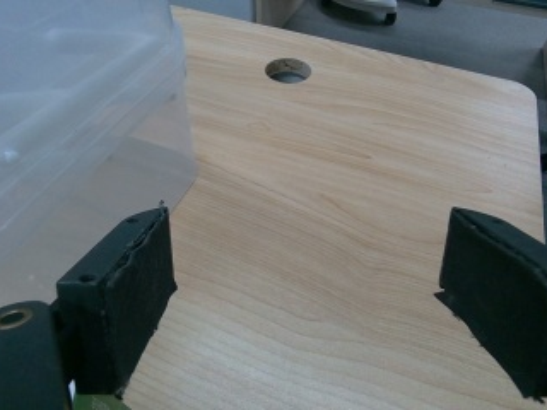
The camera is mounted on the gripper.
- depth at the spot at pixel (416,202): 28.4 centimeters.
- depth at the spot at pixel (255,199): 28.3 centimeters.
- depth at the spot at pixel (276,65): 40.8 centimeters.
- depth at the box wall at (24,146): 14.5 centimeters.
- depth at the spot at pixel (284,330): 21.9 centimeters.
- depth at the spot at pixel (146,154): 23.0 centimeters.
